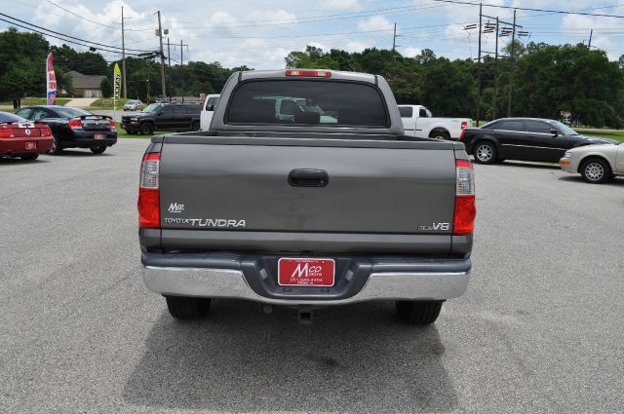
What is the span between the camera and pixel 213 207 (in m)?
3.53

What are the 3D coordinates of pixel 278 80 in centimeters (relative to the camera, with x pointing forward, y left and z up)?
(516, 29, 109)

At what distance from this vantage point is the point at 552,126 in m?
18.9

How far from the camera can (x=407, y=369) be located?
3.86 m

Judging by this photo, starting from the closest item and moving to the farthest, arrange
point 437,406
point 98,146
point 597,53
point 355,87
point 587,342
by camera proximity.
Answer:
point 437,406
point 587,342
point 355,87
point 98,146
point 597,53

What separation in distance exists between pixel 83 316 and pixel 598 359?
3.83 m

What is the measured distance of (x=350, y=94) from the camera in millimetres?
5172

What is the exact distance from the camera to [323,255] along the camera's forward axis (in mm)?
3562

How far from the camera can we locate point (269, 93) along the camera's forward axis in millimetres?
5133

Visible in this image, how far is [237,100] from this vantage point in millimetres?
5141

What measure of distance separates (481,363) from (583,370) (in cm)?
64

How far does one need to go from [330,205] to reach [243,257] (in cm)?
60

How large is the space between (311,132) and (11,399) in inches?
113

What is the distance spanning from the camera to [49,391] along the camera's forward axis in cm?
346

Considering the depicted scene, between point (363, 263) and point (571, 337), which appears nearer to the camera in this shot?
point (363, 263)

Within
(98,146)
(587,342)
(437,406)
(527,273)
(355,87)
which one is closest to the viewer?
(437,406)

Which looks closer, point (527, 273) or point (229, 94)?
point (229, 94)

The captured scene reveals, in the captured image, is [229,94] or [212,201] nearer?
[212,201]

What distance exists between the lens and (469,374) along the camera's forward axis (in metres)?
3.79

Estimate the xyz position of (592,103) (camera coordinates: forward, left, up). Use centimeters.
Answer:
(6138, -2875, 1060)

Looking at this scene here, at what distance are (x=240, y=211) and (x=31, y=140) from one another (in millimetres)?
15381

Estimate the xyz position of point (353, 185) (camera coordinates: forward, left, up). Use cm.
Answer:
(349, -24, 13)

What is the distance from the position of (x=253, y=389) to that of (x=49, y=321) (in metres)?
2.03
